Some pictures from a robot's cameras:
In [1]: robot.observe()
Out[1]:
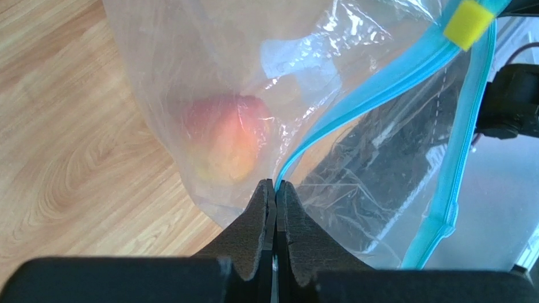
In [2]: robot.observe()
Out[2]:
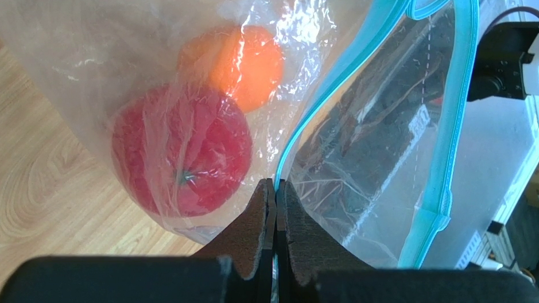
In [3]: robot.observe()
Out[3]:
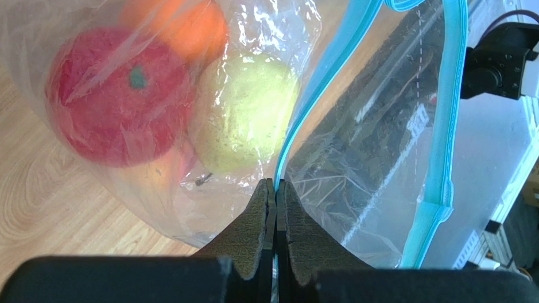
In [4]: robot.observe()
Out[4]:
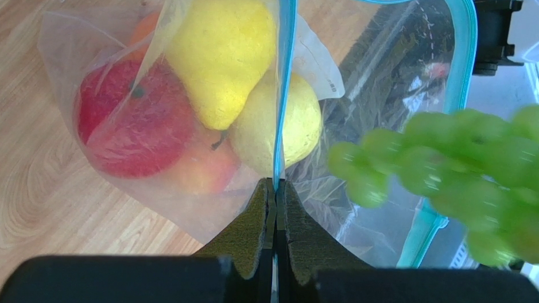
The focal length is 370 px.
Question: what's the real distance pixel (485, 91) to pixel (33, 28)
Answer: 723mm

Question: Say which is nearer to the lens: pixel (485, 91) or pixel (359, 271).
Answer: pixel (359, 271)

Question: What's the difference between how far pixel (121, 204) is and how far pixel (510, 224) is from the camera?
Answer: 225mm

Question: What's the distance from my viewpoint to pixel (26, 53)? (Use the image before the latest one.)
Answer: 254mm

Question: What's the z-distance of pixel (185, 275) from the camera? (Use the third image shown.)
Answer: 33mm

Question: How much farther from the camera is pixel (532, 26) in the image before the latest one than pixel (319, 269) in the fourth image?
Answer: 351mm

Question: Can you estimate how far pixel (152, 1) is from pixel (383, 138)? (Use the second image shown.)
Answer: 349mm

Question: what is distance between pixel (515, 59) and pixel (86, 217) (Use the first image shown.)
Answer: 707mm

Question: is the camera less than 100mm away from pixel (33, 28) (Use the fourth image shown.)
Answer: no

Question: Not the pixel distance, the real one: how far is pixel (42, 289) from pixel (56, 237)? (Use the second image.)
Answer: 310mm

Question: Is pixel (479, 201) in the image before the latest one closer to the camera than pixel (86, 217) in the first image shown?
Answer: no

